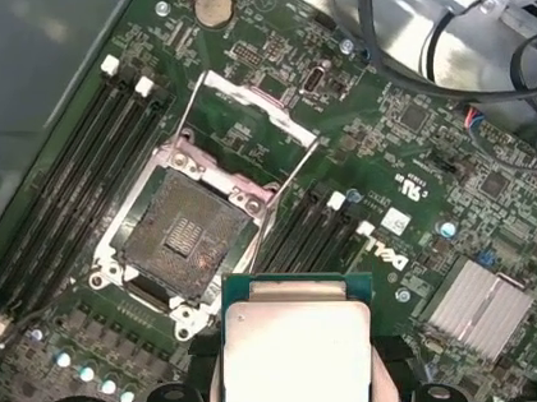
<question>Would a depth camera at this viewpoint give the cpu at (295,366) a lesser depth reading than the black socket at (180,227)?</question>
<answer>yes</answer>
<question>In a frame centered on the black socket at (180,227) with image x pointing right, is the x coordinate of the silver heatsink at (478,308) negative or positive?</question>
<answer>positive</answer>
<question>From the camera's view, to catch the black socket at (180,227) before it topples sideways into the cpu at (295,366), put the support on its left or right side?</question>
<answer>right</answer>
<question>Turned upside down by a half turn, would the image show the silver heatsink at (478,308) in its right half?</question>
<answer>no</answer>
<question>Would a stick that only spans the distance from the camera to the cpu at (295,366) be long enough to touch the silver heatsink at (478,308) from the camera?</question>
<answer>no</answer>
